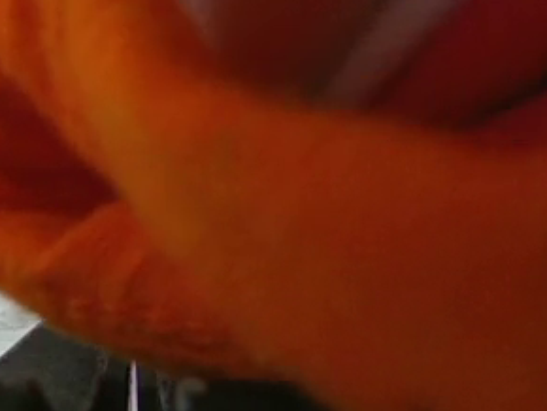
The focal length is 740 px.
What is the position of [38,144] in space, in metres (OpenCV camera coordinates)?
(-0.026, -0.007, 0.079)

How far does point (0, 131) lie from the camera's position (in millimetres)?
78

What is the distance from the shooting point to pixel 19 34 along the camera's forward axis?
0.237 ft

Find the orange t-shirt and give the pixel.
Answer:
(300, 234)

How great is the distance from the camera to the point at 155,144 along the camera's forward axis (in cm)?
6.8

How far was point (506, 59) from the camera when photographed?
0.091 metres

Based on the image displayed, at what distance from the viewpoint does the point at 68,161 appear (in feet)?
0.263

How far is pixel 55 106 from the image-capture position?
7.4 cm

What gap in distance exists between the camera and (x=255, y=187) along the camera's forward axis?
6.5 cm

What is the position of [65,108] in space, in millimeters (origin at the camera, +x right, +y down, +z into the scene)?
(-21, -10, 73)

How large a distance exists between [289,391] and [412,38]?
67 millimetres

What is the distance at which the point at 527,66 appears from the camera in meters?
0.091
